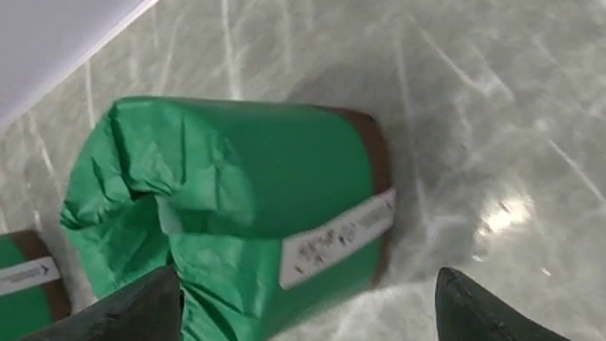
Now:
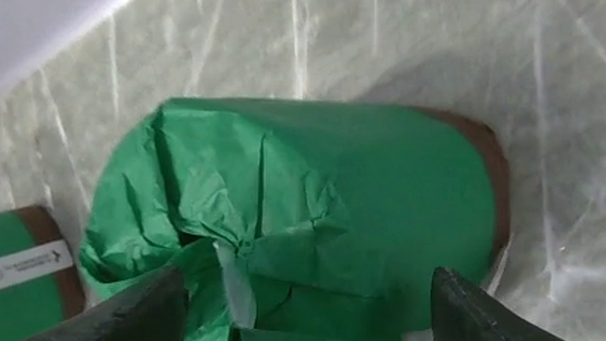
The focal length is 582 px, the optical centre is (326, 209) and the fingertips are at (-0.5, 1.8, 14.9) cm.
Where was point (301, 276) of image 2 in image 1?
[210, 205]
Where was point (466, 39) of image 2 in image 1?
[351, 53]
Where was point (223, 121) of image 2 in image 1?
[156, 107]
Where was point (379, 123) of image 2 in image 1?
[279, 109]
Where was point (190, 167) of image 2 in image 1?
[136, 141]
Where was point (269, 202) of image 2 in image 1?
[189, 159]
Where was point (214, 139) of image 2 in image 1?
[151, 119]
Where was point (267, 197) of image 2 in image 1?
[188, 155]
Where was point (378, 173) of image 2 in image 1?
[265, 134]
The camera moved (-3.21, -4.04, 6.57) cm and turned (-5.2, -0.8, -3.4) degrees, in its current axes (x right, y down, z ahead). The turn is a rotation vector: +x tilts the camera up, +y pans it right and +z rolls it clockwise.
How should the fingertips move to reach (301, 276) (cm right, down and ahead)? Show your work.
Same point in image 1: (210, 205)
Lens distortion: small
Corrected for the turn = (210, 205) rotated by (5.2, 0.8, 3.4) degrees = (220, 145)
Shift in y = 145 - 276 = -131 px
Pixels from centre = 145 - 209 = -64 px
Depth = (focal length * move down - pixels from centre * move ahead) / shift = (582 * (-4.04) - (-64) * 6.57) / (-131) = (-2351.28 - (-420.48)) / (-131) = -1930.8 / (-131) = 14.7 cm
Right of the camera = (x - centre x) * depth / focal length = (301 - 326) * 14.7 / 582 = -0.6 cm
Down from the camera = (y - centre y) * depth / focal length = (276 - 209) * 14.7 / 582 = 1.7 cm
From the fingertips = (right, down, depth) - fingertips = (-0.6, 1.7, 14.7) - (-0.5, 1.8, 14.9) = (-0.1, -0.1, -0.2) cm
Between the fingers? yes
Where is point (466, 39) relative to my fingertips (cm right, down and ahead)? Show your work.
Same point in image 1: (351, 53)
Lens distortion: small
Corrected for the turn = (351, 53) rotated by (5.2, 0.8, 3.4) degrees = (371, -3)
Shift in x = 371 - 466 = -95 px
Pixels from centre = 371 - 326 = 45 px
Depth = (focal length * move right - pixels from centre * move ahead) / shift = (582 * (-3.21) - 45 * 6.57) / (-95) = (-1868.22 - 295.65) / (-95) = -2163.87 / (-95) = 22.8 cm
Right of the camera = (x - centre x) * depth / focal length = (466 - 326) * 22.8 / 582 = 5.5 cm
Down from the camera = (y - centre y) * depth / focal length = (39 - 209) * 22.8 / 582 = -6.7 cm
From the fingertips = (right, down, depth) - fingertips = (5.5, -6.7, 22.8) - (-0.5, 1.8, 14.9) = (6.0, -8.5, 7.9) cm
Between the fingers? no
